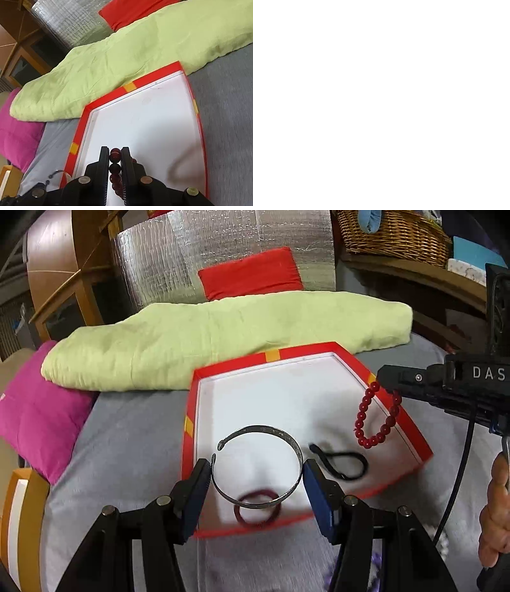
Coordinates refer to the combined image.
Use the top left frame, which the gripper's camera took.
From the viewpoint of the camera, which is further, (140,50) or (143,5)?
(143,5)

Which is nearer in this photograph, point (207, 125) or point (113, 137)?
point (207, 125)

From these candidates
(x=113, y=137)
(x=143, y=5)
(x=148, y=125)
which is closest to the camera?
(x=148, y=125)

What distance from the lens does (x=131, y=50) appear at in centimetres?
34.4

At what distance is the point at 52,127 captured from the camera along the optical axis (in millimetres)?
507

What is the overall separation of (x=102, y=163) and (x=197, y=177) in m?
0.125

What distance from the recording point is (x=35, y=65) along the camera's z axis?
811mm

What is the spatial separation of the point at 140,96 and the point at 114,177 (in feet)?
0.744

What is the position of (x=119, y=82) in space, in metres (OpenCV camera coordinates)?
(-0.016, -0.047, 0.345)

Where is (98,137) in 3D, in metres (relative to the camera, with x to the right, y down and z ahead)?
(-0.060, 0.075, 0.315)

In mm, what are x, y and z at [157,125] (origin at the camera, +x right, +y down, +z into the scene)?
(51, 36, 240)

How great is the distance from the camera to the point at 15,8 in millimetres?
717

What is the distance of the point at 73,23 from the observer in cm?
81.9

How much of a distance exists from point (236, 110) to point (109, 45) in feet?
1.489

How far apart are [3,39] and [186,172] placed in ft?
3.757

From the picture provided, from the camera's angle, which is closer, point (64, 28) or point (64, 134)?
point (64, 134)

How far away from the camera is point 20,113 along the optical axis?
1.504ft

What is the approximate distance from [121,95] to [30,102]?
0.330 meters

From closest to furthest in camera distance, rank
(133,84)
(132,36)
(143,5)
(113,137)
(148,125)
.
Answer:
(148,125)
(113,137)
(133,84)
(132,36)
(143,5)

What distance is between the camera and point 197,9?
0.855 ft

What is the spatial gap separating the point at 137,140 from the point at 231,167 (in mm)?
155

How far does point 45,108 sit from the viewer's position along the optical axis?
41.5cm

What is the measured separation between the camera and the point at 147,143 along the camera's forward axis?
22.7cm
